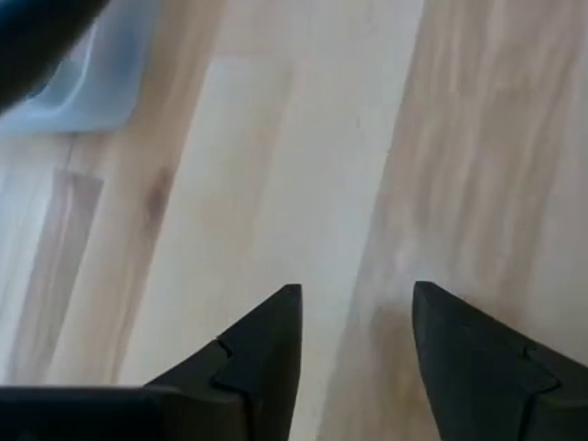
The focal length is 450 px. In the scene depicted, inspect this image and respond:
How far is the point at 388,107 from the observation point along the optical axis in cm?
14.1

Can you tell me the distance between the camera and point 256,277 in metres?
0.154

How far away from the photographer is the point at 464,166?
0.125 metres

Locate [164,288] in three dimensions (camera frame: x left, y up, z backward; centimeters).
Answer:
(4.9, -2.6, -17.5)

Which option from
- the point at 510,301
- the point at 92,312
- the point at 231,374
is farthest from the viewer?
the point at 92,312

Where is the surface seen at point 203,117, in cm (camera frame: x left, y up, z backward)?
(3.6, 4.1, -18.3)

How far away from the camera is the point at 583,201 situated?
0.108 metres

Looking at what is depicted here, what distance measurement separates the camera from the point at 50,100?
7.59 inches

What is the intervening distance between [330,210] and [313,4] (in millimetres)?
79

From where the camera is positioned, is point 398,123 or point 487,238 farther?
point 398,123

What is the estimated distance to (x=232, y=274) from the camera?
0.159m

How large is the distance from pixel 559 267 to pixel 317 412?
0.078 metres

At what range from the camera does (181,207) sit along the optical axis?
0.179m

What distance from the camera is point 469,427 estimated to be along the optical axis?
0.073 metres

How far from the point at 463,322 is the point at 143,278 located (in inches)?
5.34

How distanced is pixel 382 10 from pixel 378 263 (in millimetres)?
85

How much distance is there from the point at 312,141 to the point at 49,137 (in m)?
0.157

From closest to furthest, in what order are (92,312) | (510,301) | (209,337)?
(510,301) → (209,337) → (92,312)

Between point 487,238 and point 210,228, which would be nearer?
point 487,238

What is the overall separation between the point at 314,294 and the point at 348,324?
15 mm

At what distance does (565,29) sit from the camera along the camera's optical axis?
0.119 metres

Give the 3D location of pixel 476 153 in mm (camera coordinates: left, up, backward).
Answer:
(-51, 19, -124)

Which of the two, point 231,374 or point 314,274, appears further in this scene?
point 314,274
